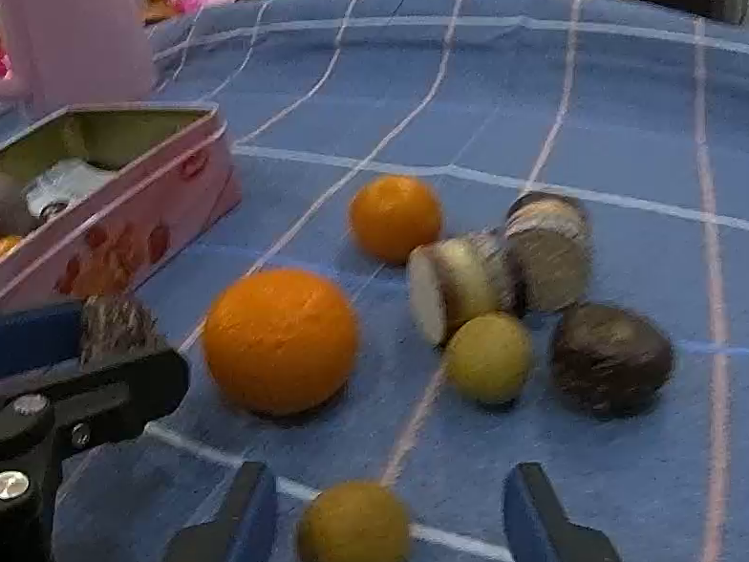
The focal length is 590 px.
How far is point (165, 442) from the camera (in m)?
0.17
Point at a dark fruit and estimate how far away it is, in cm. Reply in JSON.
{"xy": [609, 357], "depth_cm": 15.2}
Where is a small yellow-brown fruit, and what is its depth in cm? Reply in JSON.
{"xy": [353, 539], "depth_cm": 12.0}
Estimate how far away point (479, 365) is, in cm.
16.3
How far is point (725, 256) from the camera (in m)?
0.22
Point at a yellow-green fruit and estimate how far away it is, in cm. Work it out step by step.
Location: (487, 357)
Opposite edges: (457, 393), (524, 325)
Apparent size = sqrt((524 - 457)^2 + (393 - 325)^2) = 95 px
Real size: about 2.7 cm
Depth = focal length * real size / apparent size = 590 * 2.7 / 95 = 16.8 cm
